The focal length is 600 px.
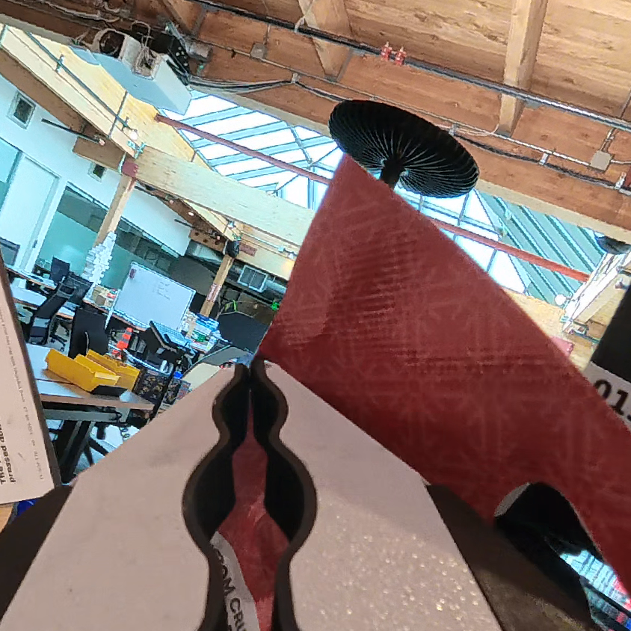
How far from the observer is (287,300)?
136mm

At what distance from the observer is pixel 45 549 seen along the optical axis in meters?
0.075

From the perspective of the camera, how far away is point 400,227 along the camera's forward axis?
124mm

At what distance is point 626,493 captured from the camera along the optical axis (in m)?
0.097

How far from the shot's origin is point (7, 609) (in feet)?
0.213

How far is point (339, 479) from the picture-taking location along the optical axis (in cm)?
9.3

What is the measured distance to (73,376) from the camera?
8.887 feet
